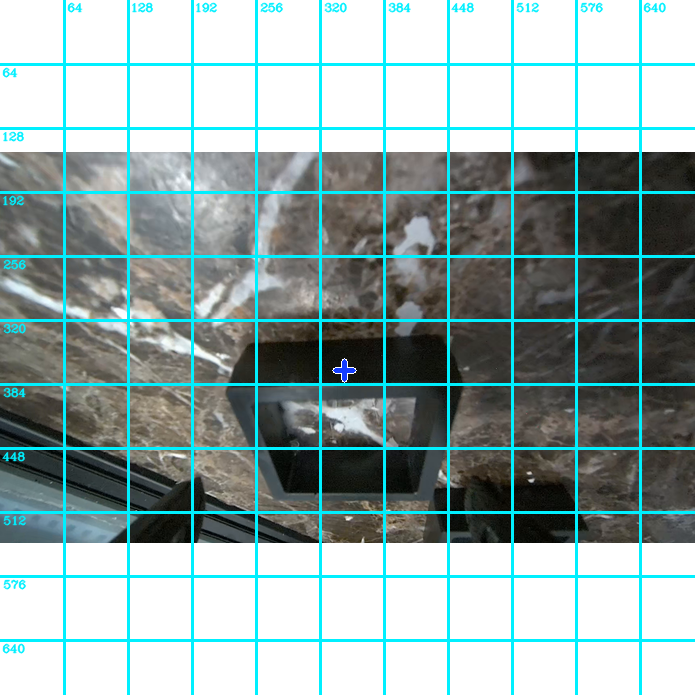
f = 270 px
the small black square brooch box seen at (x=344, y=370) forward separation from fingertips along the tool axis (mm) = 7
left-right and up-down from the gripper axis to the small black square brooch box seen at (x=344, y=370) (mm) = 3 to the right, 43 up
